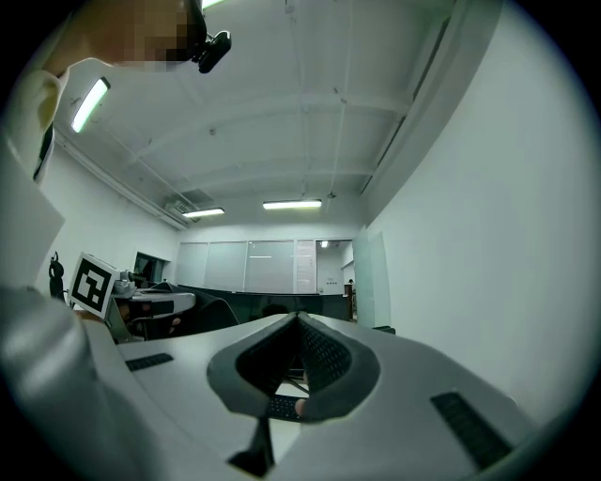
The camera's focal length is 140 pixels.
Using depth, how far is pixel (182, 271) from pixel (218, 178)? Measure in m. Answer: 2.69
What's the camera depth reading for pixel (254, 193)? Measure in m. Answer: 3.56
depth from camera for pixel (233, 149)
Measure in m. Answer: 2.26
